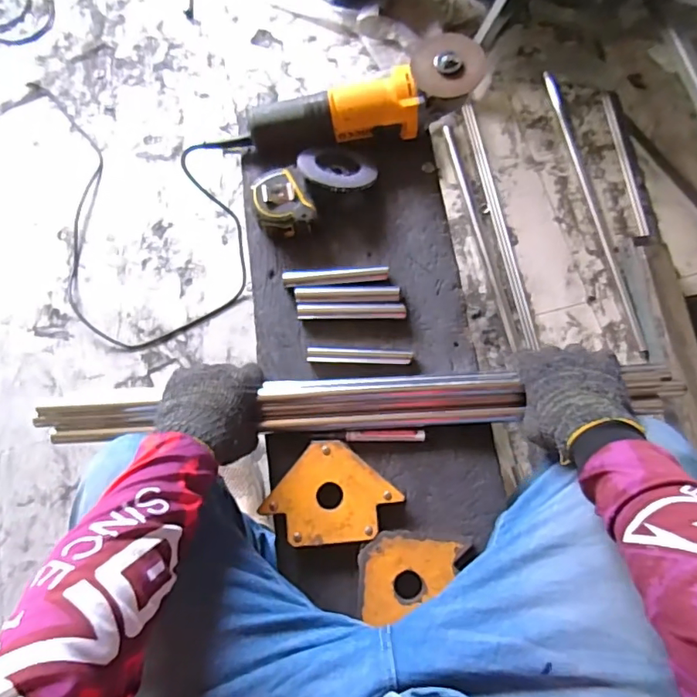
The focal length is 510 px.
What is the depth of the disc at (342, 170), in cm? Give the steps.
Endpoints: (297, 168), (377, 169)
Physical size ≈ 9.7 cm
Apparent size = √((377 - 297)² + (169 - 168)²) = 80 px
Distance = focal length × physical size / apparent size = 510 × 9.7 / 80 = 61.8 cm
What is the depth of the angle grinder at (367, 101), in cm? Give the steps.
Endpoints: (258, 151), (487, 58)
Physical size ≈ 30.2 cm
Apparent size = √((487 - 258)² + (151 - 58)²) = 247 px
Distance = focal length × physical size / apparent size = 510 × 30.2 / 247 = 62.4 cm
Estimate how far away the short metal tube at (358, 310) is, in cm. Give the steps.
Endpoints: (296, 312), (407, 311)
Physical size ≈ 12.9 cm
Apparent size = √((407 - 296)² + (312 - 311)²) = 111 px
Distance = focal length × physical size / apparent size = 510 × 12.9 / 111 = 59.3 cm
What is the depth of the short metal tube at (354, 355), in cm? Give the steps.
Endpoints: (306, 355), (414, 358)
Physical size ≈ 12.2 cm
Apparent size = √((414 - 306)² + (358 - 355)²) = 108 px
Distance = focal length × physical size / apparent size = 510 × 12.2 / 108 = 57.6 cm
